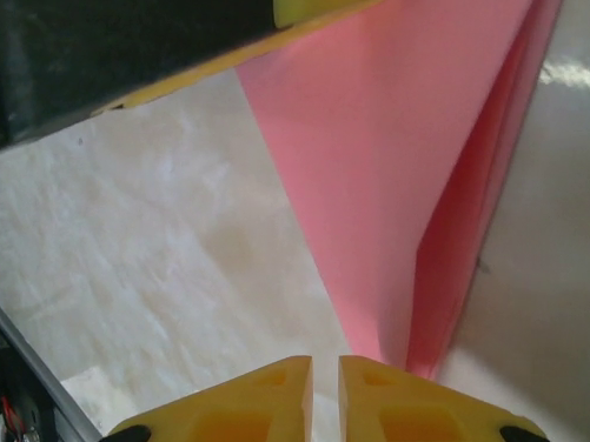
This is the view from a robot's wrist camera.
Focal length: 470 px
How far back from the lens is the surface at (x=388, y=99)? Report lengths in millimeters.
~96 millimeters
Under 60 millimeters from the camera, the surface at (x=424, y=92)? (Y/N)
N
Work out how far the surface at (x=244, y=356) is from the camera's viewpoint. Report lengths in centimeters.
~15.6 centimeters
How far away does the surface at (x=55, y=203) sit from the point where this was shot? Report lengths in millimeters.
~244 millimeters
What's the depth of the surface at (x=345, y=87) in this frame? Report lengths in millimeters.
~103 millimeters
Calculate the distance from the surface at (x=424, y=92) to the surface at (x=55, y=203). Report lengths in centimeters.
~21.5 centimeters
